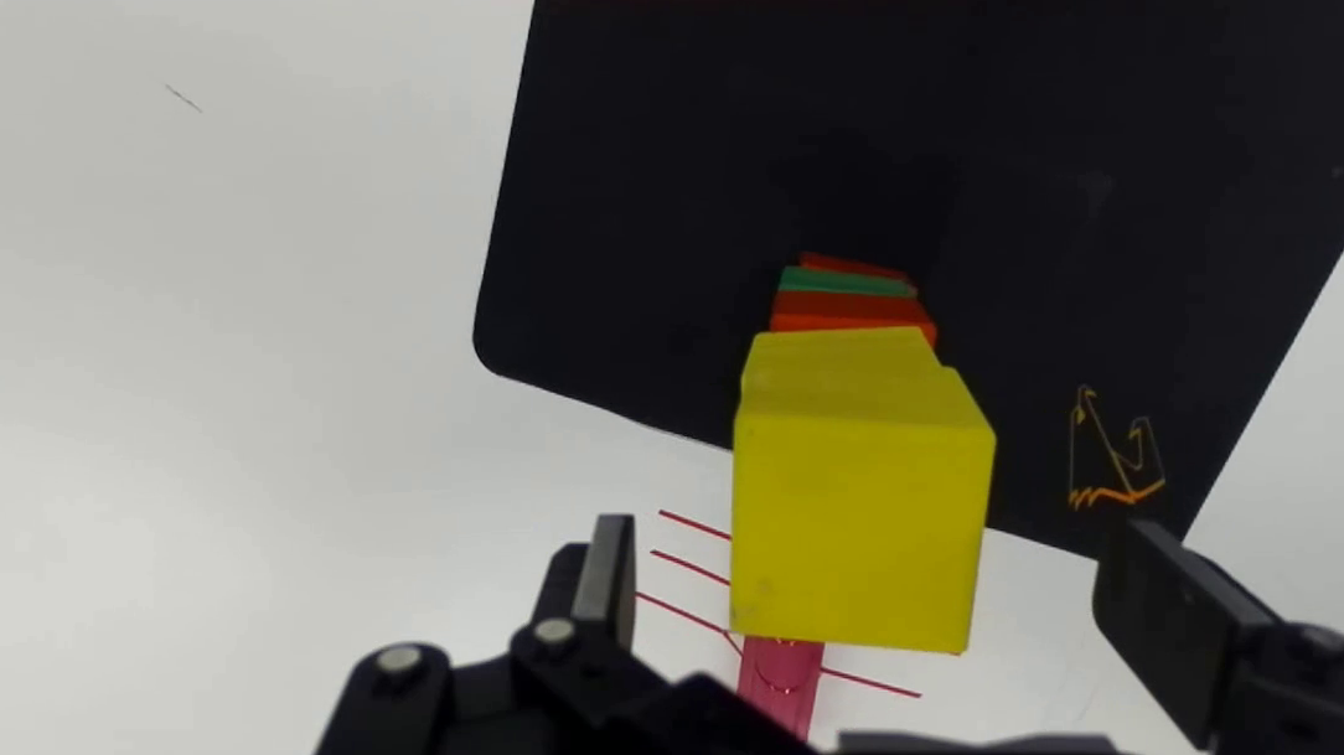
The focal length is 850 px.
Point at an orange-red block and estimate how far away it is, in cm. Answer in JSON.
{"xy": [811, 310], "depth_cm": 26.7}
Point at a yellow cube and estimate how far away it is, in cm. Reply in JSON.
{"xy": [866, 438], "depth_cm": 16.2}
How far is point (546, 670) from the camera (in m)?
0.110
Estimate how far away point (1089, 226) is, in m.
0.379
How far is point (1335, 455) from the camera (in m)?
0.400
